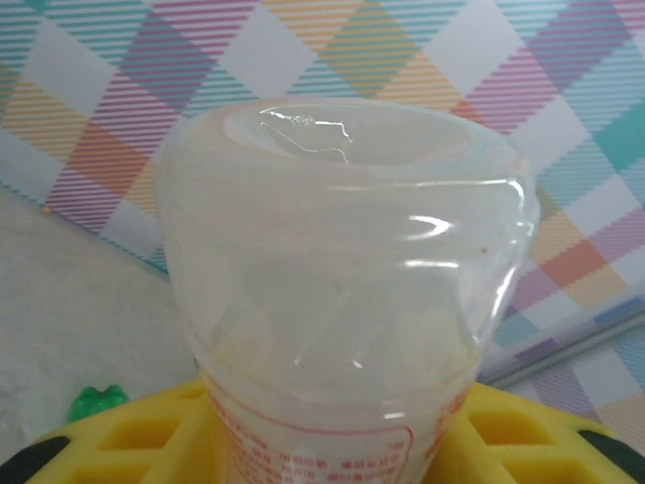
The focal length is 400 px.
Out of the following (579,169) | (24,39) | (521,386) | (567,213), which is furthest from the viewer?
(521,386)

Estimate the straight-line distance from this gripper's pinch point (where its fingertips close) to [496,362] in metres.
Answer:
0.928

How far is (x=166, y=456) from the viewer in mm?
58

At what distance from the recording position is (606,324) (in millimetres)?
790

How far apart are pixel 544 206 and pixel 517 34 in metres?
0.272

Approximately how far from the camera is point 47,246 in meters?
0.552

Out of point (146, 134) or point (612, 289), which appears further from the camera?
point (612, 289)

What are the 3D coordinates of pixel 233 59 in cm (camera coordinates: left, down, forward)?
(10.1, -22.1, 47.5)

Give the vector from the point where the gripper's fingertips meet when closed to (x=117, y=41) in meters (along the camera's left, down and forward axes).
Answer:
(0.235, -0.272, 0.368)

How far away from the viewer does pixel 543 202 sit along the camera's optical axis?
1.998 ft

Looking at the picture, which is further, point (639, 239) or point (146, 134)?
point (639, 239)

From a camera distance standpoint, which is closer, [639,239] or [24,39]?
[24,39]

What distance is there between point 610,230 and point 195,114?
0.673 metres

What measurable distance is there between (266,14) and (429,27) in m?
0.188

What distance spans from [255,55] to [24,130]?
335mm

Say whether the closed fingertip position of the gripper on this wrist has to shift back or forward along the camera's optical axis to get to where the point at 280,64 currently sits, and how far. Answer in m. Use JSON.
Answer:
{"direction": "forward", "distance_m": 0.385}

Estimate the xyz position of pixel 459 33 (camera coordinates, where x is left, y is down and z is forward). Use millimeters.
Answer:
(-166, -244, 457)

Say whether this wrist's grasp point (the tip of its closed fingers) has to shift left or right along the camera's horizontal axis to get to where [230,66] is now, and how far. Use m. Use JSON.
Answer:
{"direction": "left", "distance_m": 0.106}

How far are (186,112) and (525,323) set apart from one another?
0.740 metres

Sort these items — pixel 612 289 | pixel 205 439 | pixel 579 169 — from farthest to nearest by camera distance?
1. pixel 612 289
2. pixel 579 169
3. pixel 205 439

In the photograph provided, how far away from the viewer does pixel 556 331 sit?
32.23 inches

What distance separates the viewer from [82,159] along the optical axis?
0.558m

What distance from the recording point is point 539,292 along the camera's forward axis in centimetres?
74.4

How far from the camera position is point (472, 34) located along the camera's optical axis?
0.458 m

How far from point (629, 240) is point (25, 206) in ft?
3.128

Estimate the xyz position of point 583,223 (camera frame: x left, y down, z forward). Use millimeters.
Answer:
(-432, -32, 636)

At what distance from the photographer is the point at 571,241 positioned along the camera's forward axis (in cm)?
66.2
